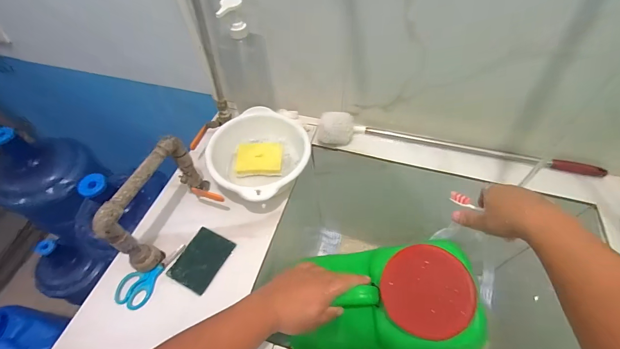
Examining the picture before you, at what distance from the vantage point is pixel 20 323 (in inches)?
36.55

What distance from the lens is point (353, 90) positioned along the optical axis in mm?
648

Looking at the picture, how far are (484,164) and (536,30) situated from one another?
0.268 meters

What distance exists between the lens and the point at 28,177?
0.825 metres

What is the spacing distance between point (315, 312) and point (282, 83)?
1.587 ft

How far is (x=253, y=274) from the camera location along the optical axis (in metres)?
0.524

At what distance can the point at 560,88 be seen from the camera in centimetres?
50.5

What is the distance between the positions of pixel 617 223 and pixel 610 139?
6.19 inches

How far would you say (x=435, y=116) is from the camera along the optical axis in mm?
611

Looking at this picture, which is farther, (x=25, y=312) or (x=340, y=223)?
(x=25, y=312)

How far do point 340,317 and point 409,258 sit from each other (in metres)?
0.161

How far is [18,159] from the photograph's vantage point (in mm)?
814

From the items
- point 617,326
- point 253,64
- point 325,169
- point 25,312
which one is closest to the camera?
point 617,326

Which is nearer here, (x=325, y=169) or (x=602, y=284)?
(x=602, y=284)

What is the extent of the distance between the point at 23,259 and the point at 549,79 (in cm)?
212.9

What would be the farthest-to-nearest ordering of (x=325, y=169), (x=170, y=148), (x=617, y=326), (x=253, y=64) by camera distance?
(x=325, y=169), (x=253, y=64), (x=170, y=148), (x=617, y=326)

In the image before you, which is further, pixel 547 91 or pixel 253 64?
pixel 253 64

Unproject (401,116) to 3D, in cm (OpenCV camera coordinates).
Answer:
(20.1, -12.8, 65.1)

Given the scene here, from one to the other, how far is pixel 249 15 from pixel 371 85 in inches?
10.83

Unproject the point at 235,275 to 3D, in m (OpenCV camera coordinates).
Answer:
(-0.132, 0.180, 0.526)

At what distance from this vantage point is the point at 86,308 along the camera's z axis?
0.500 meters

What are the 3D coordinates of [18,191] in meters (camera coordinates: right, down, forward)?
(-0.828, 0.048, 0.840)

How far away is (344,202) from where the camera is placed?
27.66 inches
